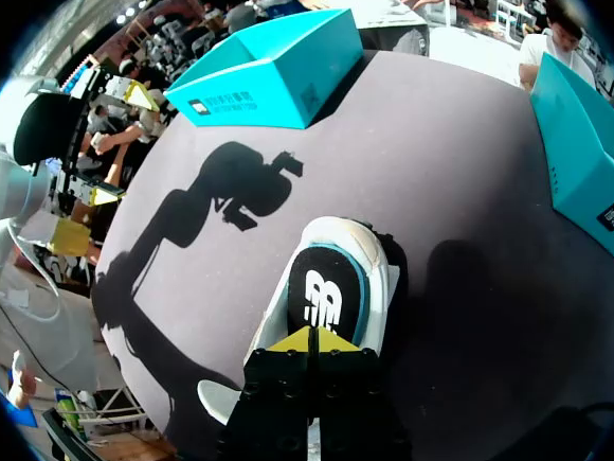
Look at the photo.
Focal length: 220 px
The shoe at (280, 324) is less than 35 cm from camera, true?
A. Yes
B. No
A
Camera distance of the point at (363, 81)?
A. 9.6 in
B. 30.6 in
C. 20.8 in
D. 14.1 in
D
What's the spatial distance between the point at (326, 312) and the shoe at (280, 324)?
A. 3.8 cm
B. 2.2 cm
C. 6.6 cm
A
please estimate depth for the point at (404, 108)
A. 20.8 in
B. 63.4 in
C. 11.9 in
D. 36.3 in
C
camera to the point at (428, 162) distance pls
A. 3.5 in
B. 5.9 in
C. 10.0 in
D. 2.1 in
C
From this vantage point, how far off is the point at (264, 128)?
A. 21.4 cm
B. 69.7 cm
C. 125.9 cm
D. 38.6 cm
D
